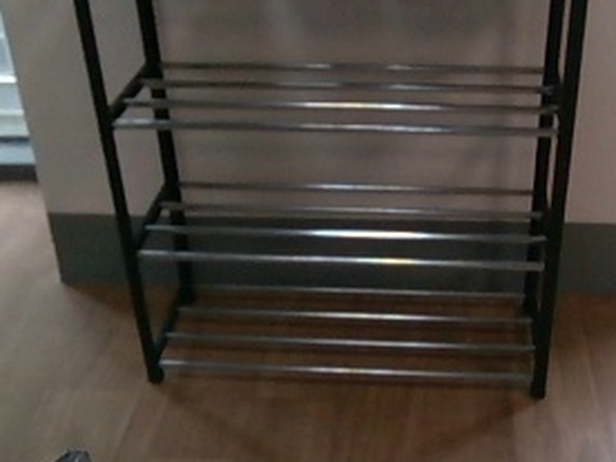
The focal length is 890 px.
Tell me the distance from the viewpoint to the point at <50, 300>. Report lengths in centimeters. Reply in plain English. From where the picture was taken, the point at <50, 300> is about 135.7 centimeters away.
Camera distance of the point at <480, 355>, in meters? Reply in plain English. In this image, the depth of the point at <480, 355> is roughly 1.171 meters.
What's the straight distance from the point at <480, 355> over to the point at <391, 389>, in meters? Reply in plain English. From the point at <480, 355> to the point at <391, 389> it is 0.141 meters.
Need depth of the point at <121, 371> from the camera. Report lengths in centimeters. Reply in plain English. The point at <121, 371> has a depth from the camera of 118.4 centimeters.
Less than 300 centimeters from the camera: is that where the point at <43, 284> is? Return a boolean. True
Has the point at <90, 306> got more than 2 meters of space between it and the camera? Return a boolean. False
